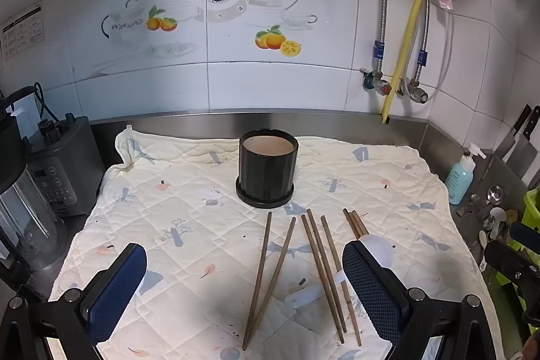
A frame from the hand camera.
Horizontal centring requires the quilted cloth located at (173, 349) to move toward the right.
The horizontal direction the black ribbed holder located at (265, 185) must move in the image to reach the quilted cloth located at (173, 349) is left.
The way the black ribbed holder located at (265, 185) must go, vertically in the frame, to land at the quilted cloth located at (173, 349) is down.
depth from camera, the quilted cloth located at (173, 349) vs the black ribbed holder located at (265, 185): closer
